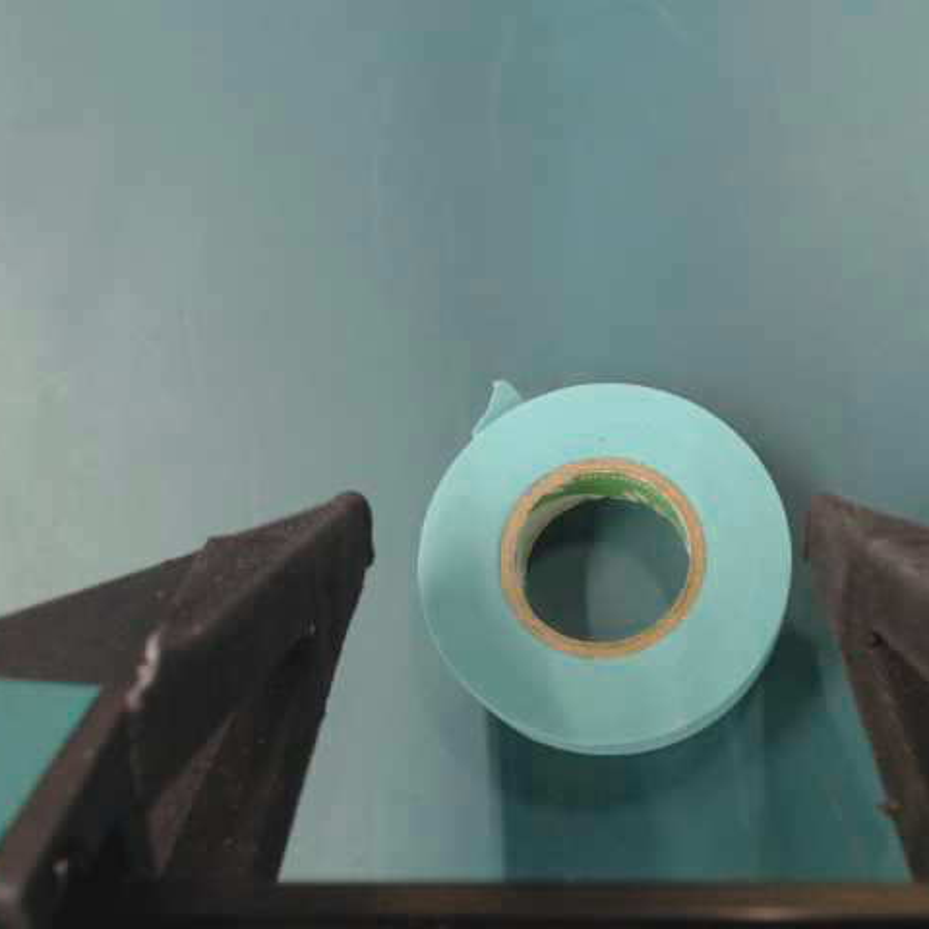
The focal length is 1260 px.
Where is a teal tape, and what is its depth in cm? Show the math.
Position in the image: (616, 440)
Endpoints: (419, 569), (788, 569)
Span in the image = 788 - 419 = 369 px
Actual span ≈ 5.3 cm
Depth = focal length · actual span / span in the image = 1260 · 5.3 / 369 = 18.1 cm
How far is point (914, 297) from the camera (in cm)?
20.0
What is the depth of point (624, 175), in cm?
21.4
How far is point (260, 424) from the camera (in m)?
0.21
